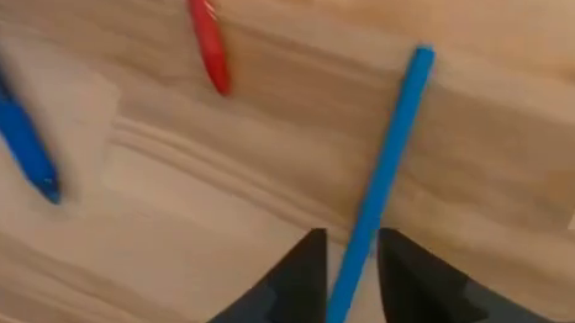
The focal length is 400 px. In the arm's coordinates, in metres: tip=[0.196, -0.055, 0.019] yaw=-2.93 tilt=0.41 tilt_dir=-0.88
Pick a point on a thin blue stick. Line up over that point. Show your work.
Thin blue stick: at (391, 149)
Going straight down, the gripper lands at: (367, 227)
Error right in the image ≈ 0.008 m
Error up in the image ≈ 0.028 m
Image right, in the arm's axes = (cos(yaw), sin(yaw)) = (cos(-2.93), sin(-2.93)) = (-0.978, -0.210)
Image up, in the arm's axes = (-sin(yaw), cos(yaw)) = (0.210, -0.978)
Move = error right * image right + error up * image up = 0.008 * (-0.978, -0.210) + 0.028 * (0.210, -0.978) = (-0.002, -0.029) m
Goal = tip + move = (0.196, -0.055) + (-0.002, -0.029) = (0.194, -0.084) m
Length of the move = sqrt((-0.002)^2 + (-0.029)^2) = 0.029 m
Already lined up (within 0.02 m)? 0.029 >= 0.02, so no
